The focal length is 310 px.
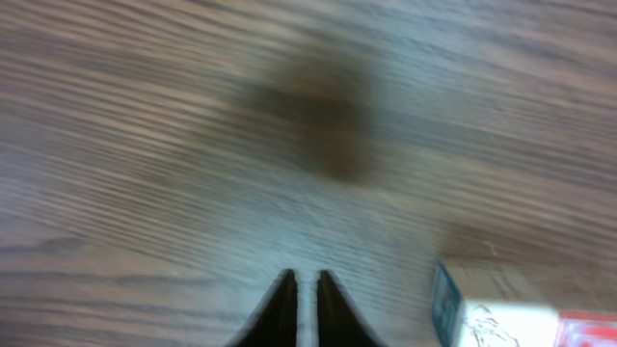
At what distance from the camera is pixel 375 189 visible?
0.426ft

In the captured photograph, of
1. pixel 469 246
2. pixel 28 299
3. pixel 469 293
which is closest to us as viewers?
pixel 469 293

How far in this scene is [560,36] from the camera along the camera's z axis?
0.109 meters

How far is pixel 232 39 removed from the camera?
0.400 feet

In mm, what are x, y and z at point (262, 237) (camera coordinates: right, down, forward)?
(-19, 30, 141)

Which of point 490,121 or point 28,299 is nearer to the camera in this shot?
point 490,121

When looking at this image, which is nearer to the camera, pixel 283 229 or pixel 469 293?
pixel 469 293

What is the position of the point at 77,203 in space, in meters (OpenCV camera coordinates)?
(-0.109, 0.015, 0.148)

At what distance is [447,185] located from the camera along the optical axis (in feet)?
0.413

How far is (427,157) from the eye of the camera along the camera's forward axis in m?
0.124

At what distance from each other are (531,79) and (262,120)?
10.2cm

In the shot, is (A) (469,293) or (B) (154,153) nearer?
(A) (469,293)

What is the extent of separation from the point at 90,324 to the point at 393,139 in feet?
0.600

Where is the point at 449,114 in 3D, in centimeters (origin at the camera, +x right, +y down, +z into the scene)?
(5.5, -2.2, 11.9)

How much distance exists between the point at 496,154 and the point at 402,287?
2.70 inches

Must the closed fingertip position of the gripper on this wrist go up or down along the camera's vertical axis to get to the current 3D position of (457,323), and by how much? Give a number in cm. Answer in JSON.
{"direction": "down", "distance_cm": 1.9}

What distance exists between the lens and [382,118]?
0.402 feet

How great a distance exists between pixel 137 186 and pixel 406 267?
4.97 inches

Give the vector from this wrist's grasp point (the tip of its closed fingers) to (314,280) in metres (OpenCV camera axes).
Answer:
(0.004, 0.015, 0.049)

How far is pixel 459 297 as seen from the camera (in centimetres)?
11.1

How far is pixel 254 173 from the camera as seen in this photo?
0.134 metres

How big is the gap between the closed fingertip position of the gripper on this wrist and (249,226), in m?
0.054

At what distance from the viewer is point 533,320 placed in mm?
104

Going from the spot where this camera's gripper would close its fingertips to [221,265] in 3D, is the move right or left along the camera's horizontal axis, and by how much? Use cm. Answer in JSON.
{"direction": "left", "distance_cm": 4.0}

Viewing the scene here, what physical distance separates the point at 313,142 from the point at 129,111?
8.1 cm

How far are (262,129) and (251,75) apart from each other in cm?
2.2

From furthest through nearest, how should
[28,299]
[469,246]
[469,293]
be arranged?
[28,299]
[469,246]
[469,293]
